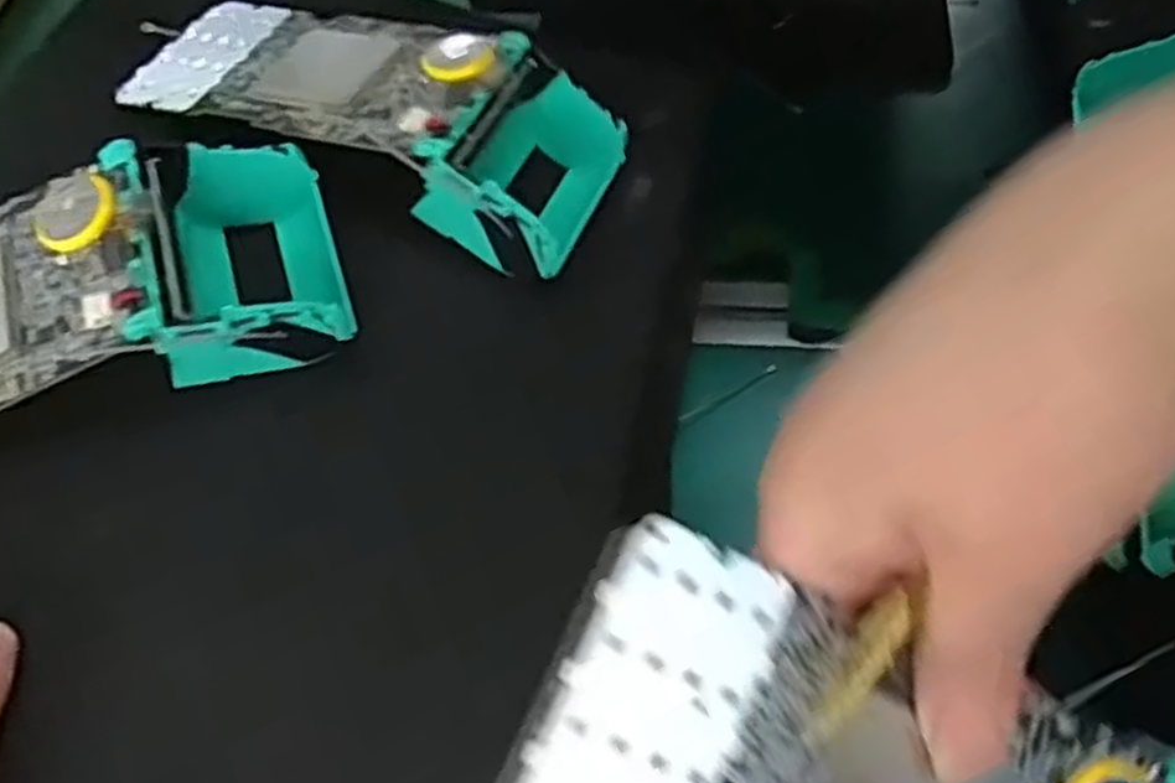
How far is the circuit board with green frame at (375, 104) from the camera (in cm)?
35.3
